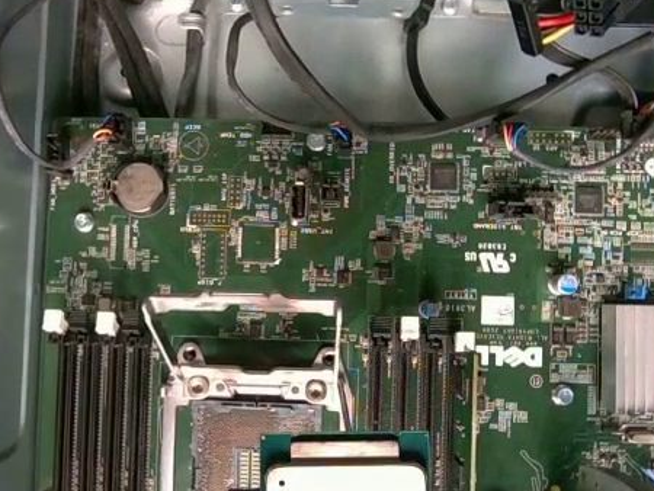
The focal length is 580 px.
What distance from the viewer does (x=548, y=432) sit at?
228 millimetres

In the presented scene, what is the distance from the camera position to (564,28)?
0.204m

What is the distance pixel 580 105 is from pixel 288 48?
140mm

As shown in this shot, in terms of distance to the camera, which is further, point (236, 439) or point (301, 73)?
point (236, 439)

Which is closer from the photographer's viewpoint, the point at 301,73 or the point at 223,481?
the point at 301,73

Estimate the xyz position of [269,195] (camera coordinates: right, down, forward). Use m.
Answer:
(-0.024, -0.020, 0.234)

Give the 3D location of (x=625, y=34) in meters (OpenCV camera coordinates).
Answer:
(0.125, -0.088, 0.248)

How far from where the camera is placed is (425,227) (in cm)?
23.4

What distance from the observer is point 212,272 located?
232 mm

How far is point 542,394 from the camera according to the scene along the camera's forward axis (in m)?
0.229

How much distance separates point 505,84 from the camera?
254 millimetres

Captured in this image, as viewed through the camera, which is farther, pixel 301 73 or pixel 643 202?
pixel 643 202

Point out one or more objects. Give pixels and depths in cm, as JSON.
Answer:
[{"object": "raised cpu cover", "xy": [244, 304], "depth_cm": 23.1}]

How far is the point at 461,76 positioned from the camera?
25.4cm

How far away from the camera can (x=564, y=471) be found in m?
0.227

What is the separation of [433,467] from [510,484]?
32 millimetres

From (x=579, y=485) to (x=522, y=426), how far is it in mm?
31

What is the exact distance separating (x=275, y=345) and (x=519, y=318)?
0.098 metres
